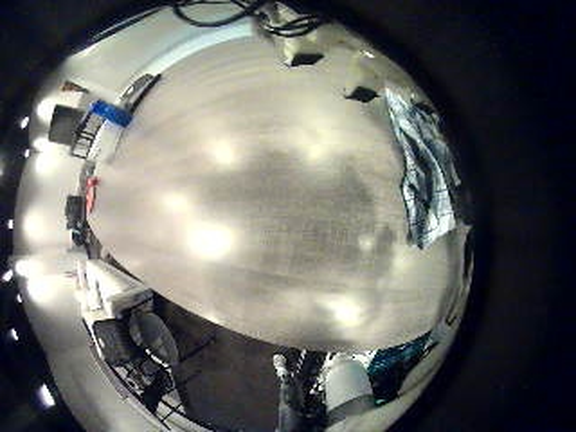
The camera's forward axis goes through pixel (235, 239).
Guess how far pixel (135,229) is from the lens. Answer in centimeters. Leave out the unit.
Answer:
27.2
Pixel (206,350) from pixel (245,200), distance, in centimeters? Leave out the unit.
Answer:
153.9
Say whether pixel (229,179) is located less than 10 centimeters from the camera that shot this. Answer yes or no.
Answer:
no
